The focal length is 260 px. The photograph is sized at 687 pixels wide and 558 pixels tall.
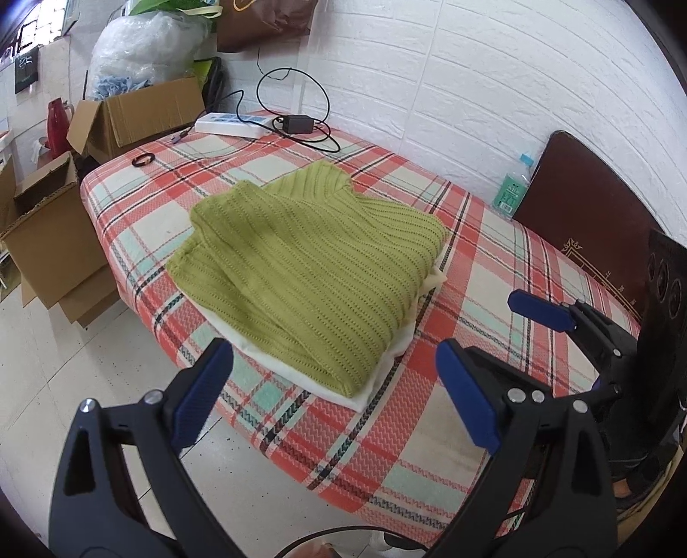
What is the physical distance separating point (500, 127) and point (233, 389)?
588mm

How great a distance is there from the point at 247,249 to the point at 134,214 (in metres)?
0.231

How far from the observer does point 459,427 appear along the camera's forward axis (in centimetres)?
18.5

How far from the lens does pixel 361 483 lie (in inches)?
5.82

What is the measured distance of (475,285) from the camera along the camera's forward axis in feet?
1.038

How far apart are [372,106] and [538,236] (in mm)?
458

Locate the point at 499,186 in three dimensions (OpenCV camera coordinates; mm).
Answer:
(341, -184, 456)

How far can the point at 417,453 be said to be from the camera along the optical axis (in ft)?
0.550

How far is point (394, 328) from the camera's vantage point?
0.199 meters

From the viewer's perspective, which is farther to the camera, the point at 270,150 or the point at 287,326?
the point at 270,150

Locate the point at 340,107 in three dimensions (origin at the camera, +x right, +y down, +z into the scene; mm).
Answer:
(10, -373, 508)

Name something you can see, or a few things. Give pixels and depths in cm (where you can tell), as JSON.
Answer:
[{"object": "white power strip", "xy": [232, 126], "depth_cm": 46.7}, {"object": "folded green ribbed sweater", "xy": [308, 265], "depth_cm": 20.5}, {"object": "green bottle", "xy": [512, 184], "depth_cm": 42.8}, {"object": "black ring", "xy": [143, 160]}, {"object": "black adapter", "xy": [295, 125], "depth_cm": 51.4}, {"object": "red plaid cover", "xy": [430, 421], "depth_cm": 18.8}]

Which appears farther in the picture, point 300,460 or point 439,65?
point 439,65

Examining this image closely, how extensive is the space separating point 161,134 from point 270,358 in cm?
78.5

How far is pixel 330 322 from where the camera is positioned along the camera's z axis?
18.1cm

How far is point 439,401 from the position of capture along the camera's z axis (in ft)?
0.664

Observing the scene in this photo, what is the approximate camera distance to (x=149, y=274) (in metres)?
0.229

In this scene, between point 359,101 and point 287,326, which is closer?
point 287,326
